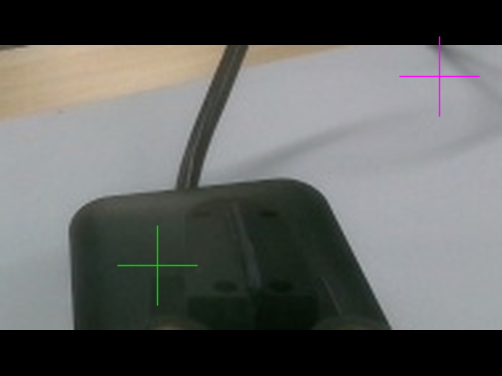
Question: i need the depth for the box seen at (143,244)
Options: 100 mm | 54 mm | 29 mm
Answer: 100 mm

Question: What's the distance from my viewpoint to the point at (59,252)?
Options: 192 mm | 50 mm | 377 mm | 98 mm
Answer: 192 mm

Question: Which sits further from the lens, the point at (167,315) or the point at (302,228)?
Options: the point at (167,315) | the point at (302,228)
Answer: the point at (302,228)

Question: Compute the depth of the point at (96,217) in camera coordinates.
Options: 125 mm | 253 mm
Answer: 125 mm

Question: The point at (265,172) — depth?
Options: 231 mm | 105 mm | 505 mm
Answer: 231 mm

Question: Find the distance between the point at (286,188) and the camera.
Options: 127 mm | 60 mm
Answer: 127 mm

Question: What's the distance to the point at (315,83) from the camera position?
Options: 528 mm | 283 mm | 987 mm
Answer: 283 mm

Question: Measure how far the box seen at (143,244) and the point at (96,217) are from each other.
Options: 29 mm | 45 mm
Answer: 29 mm

